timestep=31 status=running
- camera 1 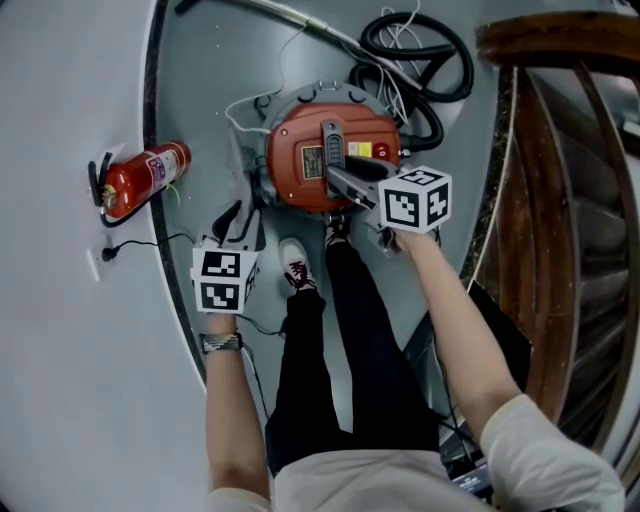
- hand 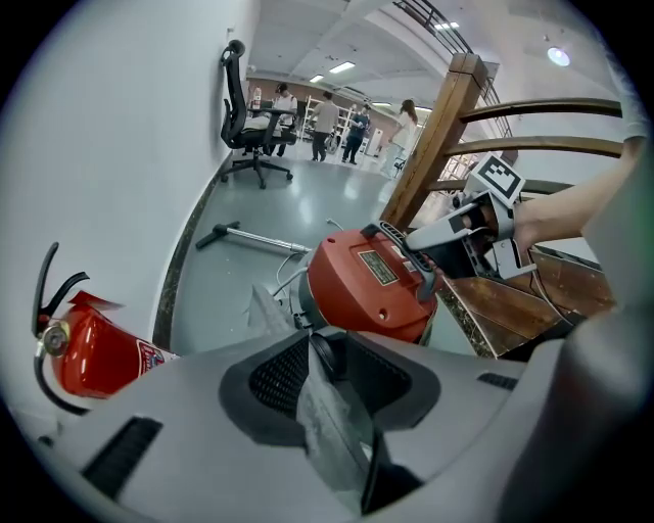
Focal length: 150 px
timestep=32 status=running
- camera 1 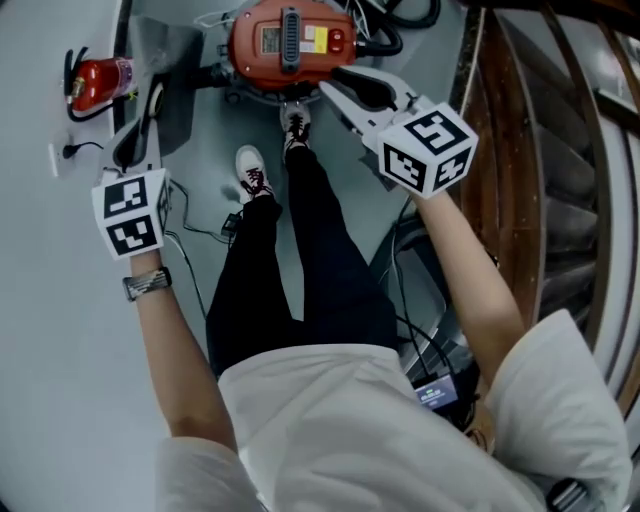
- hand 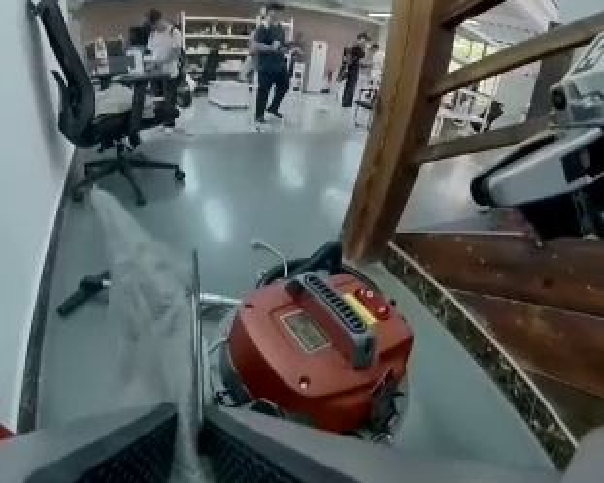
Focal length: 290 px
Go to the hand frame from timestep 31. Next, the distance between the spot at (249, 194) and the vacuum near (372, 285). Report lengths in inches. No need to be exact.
49 in.
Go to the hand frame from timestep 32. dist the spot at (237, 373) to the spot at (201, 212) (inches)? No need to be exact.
47 in.
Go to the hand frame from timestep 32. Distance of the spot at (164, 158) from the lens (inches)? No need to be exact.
77 in.
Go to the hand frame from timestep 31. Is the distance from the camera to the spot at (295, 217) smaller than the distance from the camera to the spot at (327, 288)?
No.
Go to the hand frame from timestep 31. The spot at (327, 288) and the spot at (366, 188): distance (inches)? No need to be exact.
83 in.
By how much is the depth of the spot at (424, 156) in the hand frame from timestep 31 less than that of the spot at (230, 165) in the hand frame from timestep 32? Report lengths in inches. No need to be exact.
53 in.
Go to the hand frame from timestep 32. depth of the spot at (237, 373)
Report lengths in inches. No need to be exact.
14 in.
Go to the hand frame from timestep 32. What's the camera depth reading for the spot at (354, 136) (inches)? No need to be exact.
142 in.
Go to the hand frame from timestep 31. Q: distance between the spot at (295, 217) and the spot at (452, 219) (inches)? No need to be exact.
39 in.
